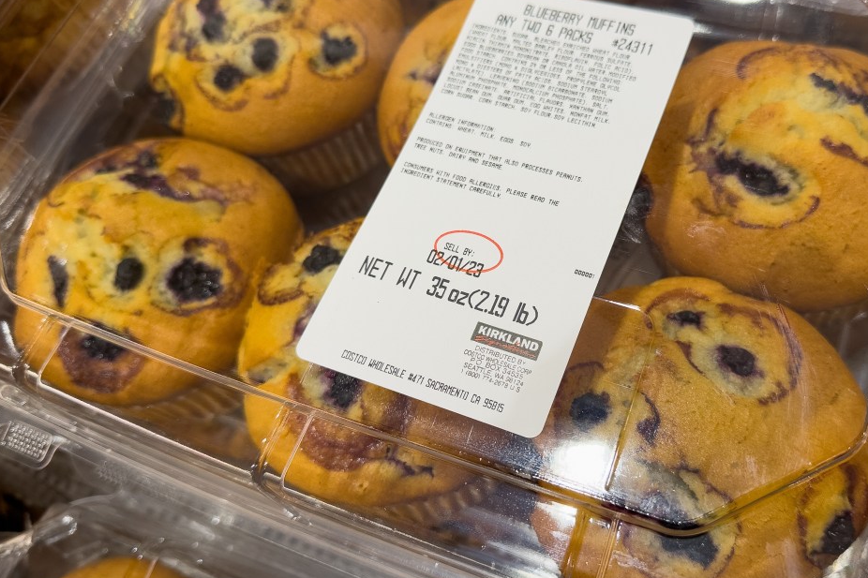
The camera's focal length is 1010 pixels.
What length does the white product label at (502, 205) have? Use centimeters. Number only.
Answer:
13.9
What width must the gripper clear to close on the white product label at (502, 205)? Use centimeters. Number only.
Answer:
7.2
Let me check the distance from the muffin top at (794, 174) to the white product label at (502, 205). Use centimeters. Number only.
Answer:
9.0
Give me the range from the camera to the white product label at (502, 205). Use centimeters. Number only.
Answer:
32.1
